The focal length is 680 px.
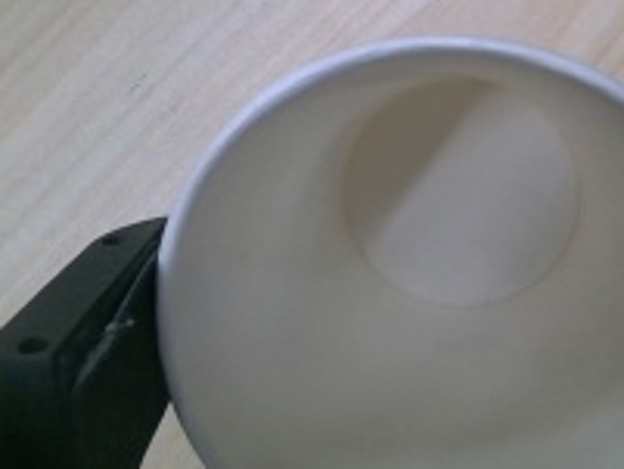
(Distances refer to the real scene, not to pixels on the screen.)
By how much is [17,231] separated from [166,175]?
4.1 cm

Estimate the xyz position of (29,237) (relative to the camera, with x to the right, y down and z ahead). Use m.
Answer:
(-0.071, 0.001, 0.175)

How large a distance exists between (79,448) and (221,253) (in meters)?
0.03

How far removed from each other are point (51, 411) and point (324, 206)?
0.216ft

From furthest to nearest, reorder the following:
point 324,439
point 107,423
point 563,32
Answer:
point 563,32, point 324,439, point 107,423

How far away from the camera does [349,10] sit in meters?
0.16

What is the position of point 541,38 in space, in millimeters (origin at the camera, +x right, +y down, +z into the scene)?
(56, -47, 158)

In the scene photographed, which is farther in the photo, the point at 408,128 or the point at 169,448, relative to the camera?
the point at 169,448

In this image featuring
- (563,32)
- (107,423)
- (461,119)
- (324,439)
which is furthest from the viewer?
(563,32)

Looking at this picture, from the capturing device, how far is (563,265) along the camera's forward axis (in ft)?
0.39

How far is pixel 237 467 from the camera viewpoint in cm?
8.5

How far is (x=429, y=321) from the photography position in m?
0.12

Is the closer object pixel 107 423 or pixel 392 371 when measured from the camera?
pixel 107 423

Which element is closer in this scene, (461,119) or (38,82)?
(461,119)

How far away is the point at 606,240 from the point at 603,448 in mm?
33

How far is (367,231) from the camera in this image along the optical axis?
0.14m

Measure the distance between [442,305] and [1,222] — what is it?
0.374ft

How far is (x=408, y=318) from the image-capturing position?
12.3 centimetres

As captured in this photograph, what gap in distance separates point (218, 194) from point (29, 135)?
0.357ft

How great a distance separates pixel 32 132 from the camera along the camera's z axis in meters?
0.17

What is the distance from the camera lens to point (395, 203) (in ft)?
0.44

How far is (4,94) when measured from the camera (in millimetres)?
173

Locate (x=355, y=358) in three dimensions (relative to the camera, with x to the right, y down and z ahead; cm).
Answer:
(0.7, 2.0, 10.8)
